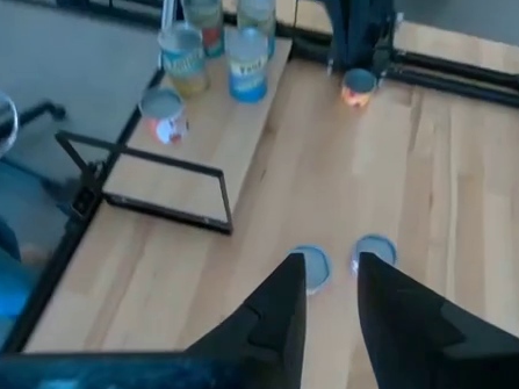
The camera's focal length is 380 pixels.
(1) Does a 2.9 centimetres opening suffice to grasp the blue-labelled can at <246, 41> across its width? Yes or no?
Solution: no
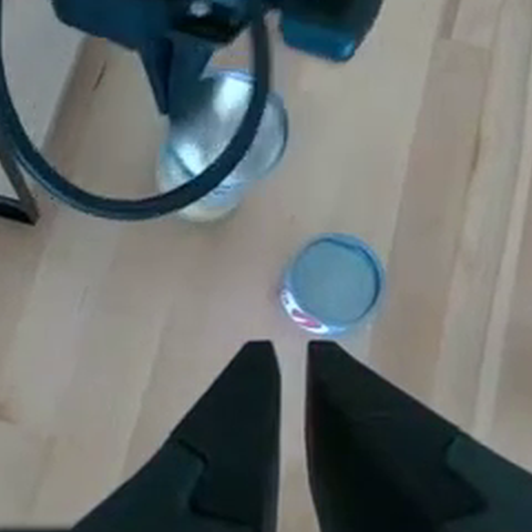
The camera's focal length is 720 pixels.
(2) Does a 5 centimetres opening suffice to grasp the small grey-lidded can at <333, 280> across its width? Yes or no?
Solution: no
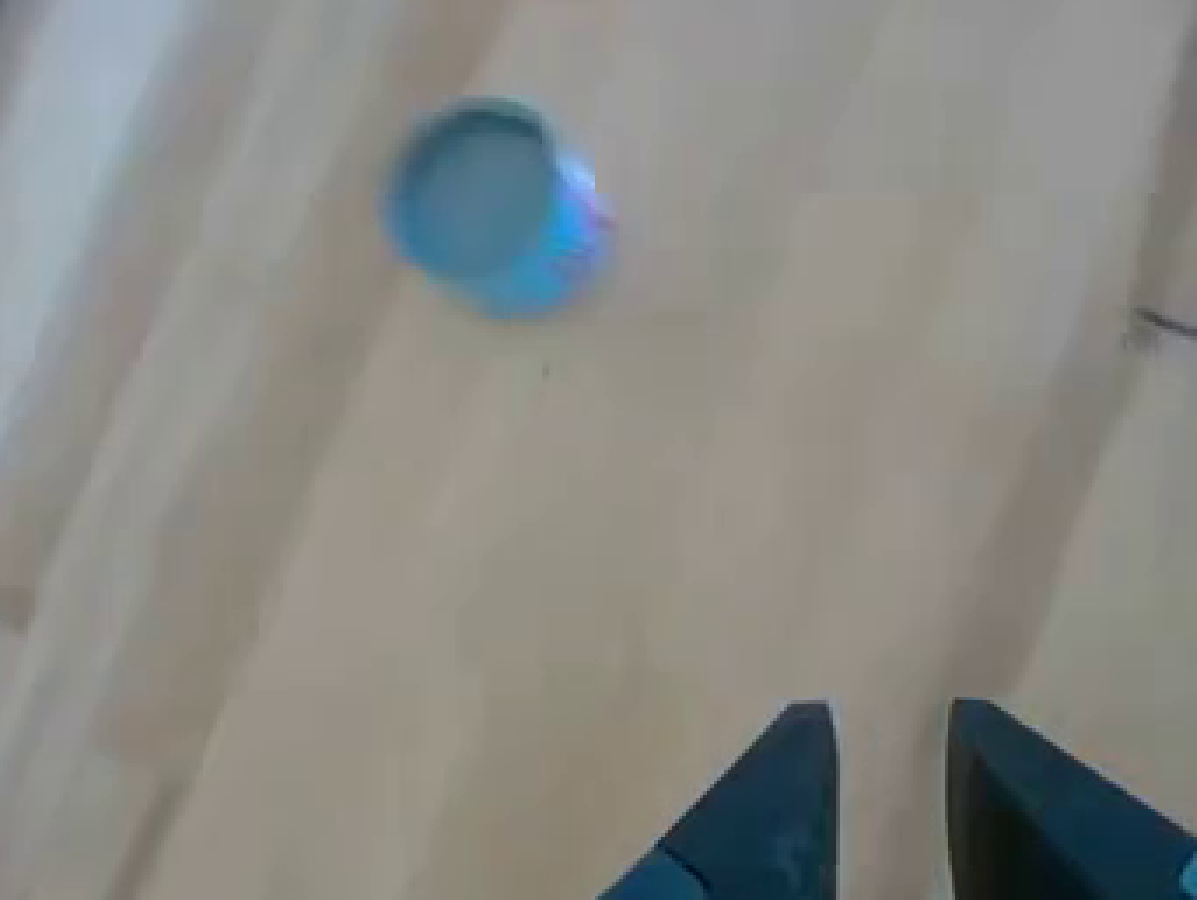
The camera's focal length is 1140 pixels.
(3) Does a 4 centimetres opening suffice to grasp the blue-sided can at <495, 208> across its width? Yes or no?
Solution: no
